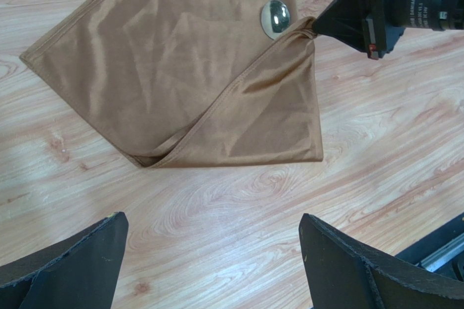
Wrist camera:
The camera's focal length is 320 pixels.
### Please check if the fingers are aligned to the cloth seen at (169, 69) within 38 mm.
No.

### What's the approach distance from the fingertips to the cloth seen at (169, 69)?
259 mm from the fingertips.

